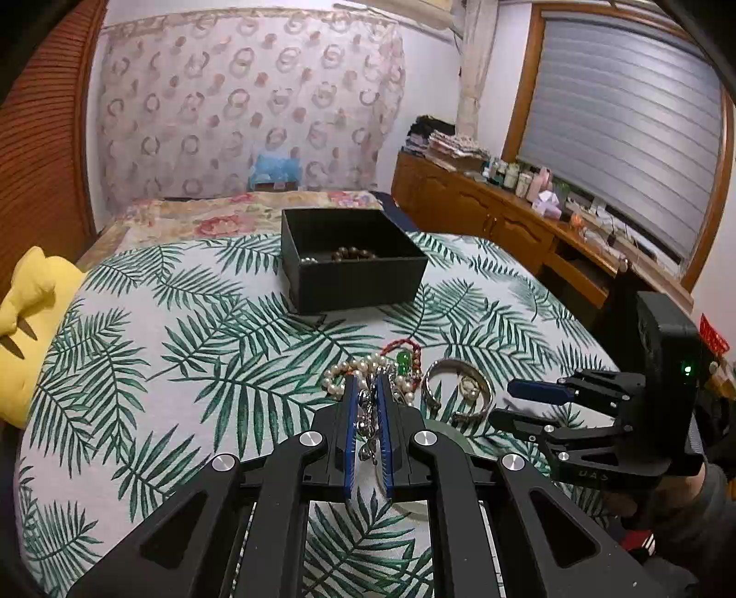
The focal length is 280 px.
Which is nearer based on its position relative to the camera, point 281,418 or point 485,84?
point 281,418

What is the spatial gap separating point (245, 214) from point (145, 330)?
106.6cm

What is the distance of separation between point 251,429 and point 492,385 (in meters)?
0.204

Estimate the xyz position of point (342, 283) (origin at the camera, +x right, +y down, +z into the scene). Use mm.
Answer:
(-23, -27, 253)

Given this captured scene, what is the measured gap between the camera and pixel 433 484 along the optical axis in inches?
2.38

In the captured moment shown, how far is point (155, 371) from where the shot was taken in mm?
178

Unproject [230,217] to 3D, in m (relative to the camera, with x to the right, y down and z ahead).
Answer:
(-0.594, -0.416, 1.074)

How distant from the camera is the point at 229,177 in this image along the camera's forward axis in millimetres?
1708

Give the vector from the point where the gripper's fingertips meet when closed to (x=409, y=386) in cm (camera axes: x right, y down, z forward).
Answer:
(3.1, 2.0, 7.7)

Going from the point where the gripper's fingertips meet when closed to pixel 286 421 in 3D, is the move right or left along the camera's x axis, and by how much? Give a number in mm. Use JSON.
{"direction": "left", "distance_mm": 56}

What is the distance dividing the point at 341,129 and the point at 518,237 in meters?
1.478

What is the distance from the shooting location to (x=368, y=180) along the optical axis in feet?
6.939

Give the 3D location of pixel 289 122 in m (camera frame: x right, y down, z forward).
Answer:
(-0.563, -1.373, 1.640)

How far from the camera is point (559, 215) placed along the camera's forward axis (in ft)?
3.881

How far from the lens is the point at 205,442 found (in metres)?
0.151

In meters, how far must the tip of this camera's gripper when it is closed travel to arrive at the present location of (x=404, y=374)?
0.092

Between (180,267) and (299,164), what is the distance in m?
1.905

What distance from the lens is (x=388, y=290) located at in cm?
28.1

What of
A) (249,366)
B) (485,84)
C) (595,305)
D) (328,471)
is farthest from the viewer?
(485,84)

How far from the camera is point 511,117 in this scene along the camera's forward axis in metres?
1.453

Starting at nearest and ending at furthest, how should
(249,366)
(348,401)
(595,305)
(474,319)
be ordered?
(348,401), (249,366), (474,319), (595,305)

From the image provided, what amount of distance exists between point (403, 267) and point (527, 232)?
4.125 ft

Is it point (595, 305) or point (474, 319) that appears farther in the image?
point (595, 305)

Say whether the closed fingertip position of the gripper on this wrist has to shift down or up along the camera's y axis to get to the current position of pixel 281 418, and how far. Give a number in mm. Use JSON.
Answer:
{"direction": "down", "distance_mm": 38}

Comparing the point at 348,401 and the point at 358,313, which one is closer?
the point at 348,401

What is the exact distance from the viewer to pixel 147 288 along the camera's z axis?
24.6 centimetres

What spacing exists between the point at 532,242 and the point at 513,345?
3.839 feet
